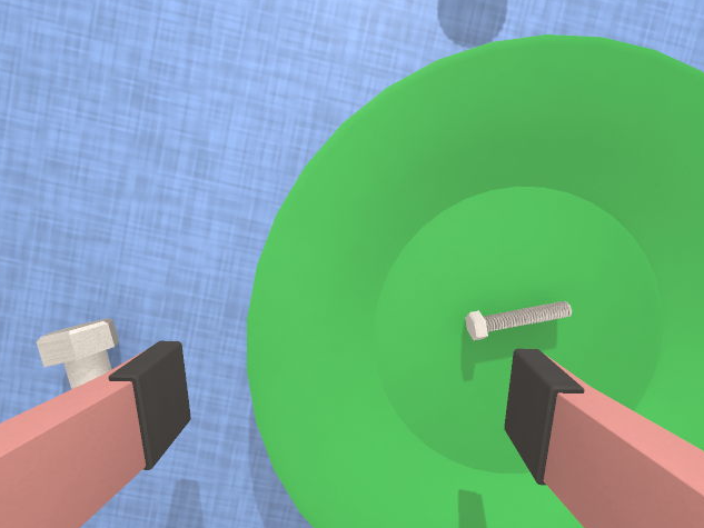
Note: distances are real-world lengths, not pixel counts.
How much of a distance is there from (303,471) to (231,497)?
4.5 centimetres

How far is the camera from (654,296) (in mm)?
117

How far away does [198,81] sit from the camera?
11.1 cm

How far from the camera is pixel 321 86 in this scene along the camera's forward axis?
0.369 ft

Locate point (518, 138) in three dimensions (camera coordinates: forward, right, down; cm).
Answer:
(10.5, 5.8, -4.4)

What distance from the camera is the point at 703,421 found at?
0.374 ft

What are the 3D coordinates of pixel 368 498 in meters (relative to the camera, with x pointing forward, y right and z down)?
(0.110, 0.006, 0.084)

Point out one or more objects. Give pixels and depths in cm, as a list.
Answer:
- bolt (514, 318): 10.9 cm
- plate (489, 233): 11.4 cm

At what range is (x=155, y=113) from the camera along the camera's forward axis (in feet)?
0.37

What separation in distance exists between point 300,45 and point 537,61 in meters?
0.08

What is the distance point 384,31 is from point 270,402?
13.7cm

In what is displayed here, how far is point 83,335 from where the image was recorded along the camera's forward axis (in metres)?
0.10

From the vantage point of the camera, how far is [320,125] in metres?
0.11

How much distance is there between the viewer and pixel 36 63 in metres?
0.11

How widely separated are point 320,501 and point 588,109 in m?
0.16
